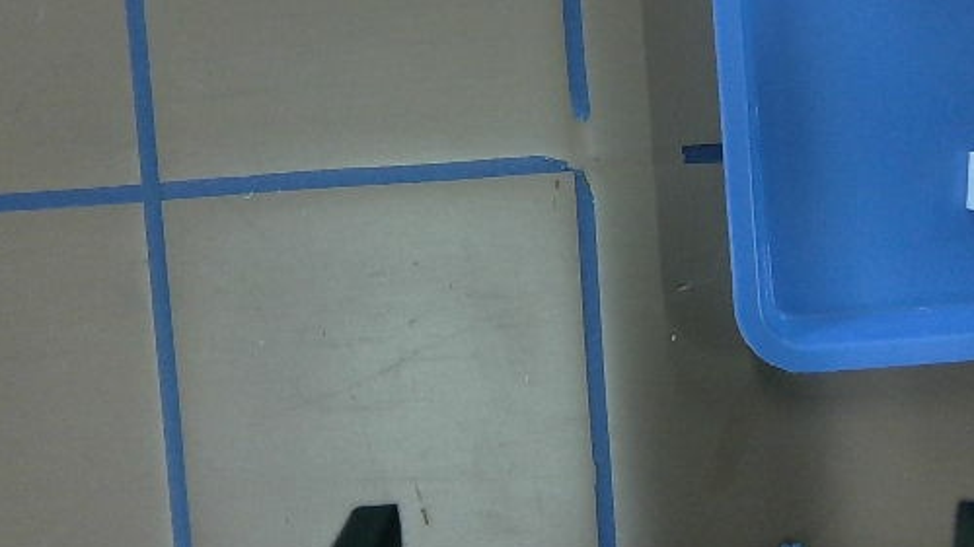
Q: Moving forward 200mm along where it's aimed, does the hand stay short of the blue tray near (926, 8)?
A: Yep
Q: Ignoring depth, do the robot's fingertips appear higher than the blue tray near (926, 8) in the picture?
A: Nope.
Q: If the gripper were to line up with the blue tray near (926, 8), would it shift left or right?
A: Right, no doubt.
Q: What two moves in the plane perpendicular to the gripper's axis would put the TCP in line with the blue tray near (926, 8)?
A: Shift 160mm to the right and 120mm up.
